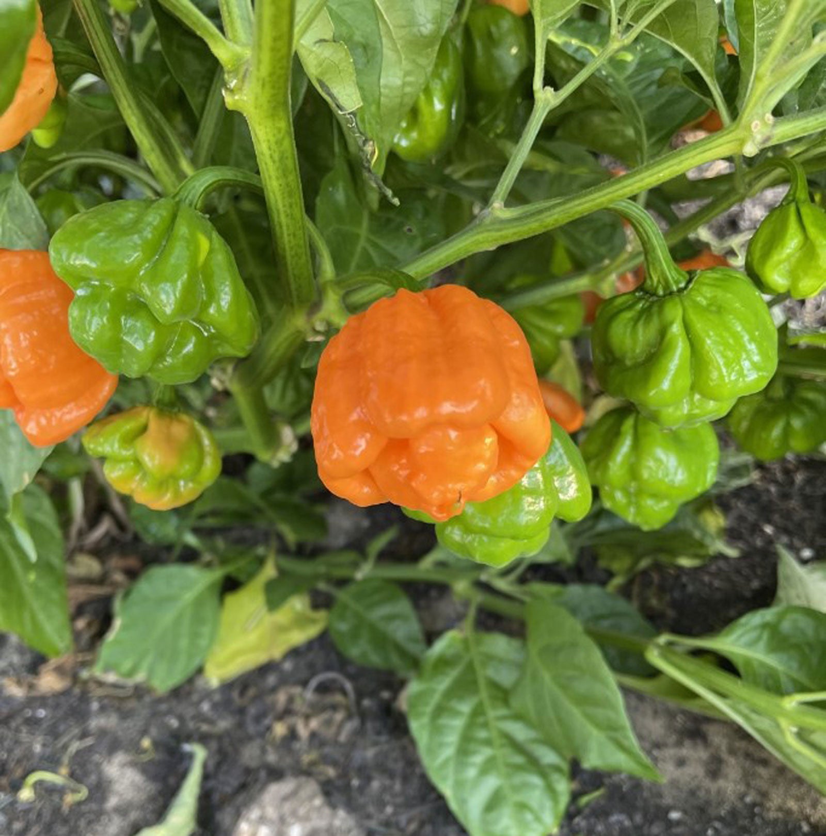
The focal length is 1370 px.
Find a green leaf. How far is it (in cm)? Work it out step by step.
Location: (575, 695)
Endpoints: (526, 608), (630, 774)
Size in pixels = sqrt((630 - 526)^2 + (774 - 608)^2) = 196 px
Real size ≈ 6.0 cm
Distance = focal length * real size / size in pixels = 1370 * 6.0 / 196 = 41.9 cm
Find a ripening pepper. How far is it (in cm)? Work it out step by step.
Location: (428, 403)
Endpoints: (315, 448), (531, 363)
Size in pixels = sqrt((531 - 315)^2 + (448 - 363)^2) = 232 px
Real size ≈ 4.9 cm
Distance = focal length * real size / size in pixels = 1370 * 4.9 / 232 = 28.9 cm
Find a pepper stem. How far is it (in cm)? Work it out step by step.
Location: (653, 251)
Endpoints: (628, 200), (673, 293)
Size in pixels = sqrt((673 - 628)^2 + (293 - 200)^2) = 103 px
Real size ≈ 2.3 cm
Distance = focal length * real size / size in pixels = 1370 * 2.3 / 103 = 30.6 cm
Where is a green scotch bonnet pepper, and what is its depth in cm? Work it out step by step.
Location: (683, 336)
Endpoints: (614, 206), (735, 399)
Size in pixels = sqrt((735 - 614)^2 + (399 - 206)^2) = 228 px
Real size ≈ 5.2 cm
Distance = focal length * real size / size in pixels = 1370 * 5.2 / 228 = 31.2 cm
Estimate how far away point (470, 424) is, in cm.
28.0
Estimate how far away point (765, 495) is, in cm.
53.2
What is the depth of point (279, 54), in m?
0.27
